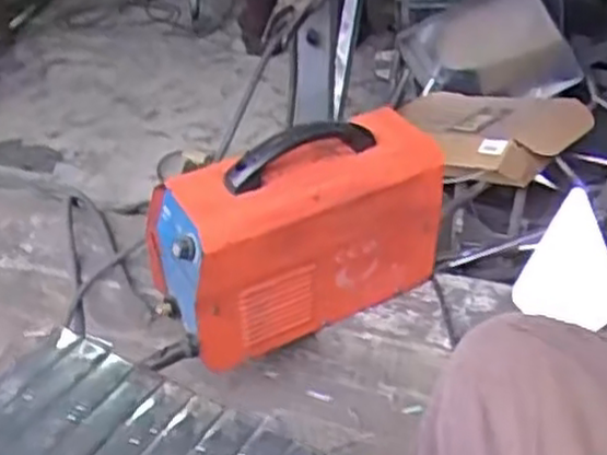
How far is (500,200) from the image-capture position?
165.2cm

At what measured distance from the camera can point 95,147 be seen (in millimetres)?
2024

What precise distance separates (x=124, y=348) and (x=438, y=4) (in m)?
0.916

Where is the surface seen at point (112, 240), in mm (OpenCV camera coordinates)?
(-261, 17, 1106)

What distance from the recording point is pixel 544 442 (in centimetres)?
40.5

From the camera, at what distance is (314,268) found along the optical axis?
94.2cm

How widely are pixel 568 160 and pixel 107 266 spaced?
0.993m

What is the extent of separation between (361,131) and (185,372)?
401mm

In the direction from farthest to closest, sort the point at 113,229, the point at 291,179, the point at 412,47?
the point at 412,47 → the point at 113,229 → the point at 291,179

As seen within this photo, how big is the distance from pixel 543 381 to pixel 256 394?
0.684 m

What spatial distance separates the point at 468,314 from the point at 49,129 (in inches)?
52.13

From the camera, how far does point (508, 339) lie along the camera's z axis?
0.437 meters

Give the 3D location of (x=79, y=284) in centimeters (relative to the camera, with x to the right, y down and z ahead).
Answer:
(-29.3, 7.5, 106.1)

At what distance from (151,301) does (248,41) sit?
4.636 feet

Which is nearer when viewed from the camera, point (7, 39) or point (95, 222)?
point (95, 222)

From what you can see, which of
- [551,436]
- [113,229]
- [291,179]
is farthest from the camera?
[113,229]

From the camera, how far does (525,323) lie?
44.5cm

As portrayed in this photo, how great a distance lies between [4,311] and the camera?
115.1cm

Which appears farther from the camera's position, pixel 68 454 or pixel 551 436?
pixel 68 454

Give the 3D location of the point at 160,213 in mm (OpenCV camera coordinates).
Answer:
(-164, -16, 933)

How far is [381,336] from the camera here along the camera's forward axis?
99.9 centimetres

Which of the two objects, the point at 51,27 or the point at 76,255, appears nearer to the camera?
the point at 76,255

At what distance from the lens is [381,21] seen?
235.5 cm
